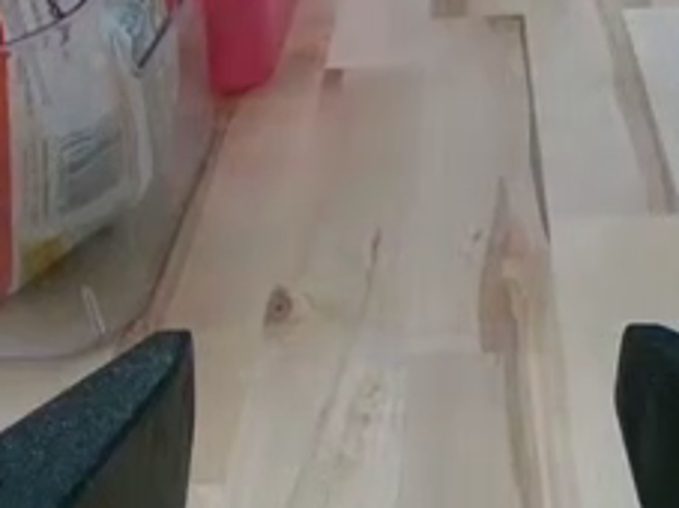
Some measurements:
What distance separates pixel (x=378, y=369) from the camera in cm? It's roughly 27.7 centimetres from the lens.
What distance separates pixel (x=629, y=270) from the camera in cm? It's roughly 29.9 centimetres from the lens.
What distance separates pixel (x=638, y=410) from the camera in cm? It's roughly 10.2 centimetres from the lens.
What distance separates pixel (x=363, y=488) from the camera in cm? It's roughly 24.6 centimetres from the lens.
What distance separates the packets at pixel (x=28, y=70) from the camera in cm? It's roughly 25.1 centimetres from the lens.
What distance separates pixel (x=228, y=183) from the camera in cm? It's roughly 35.7 centimetres from the lens.
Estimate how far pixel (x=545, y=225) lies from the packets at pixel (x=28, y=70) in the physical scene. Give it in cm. Roughly 16.9 centimetres.
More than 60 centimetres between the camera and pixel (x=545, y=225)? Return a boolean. false
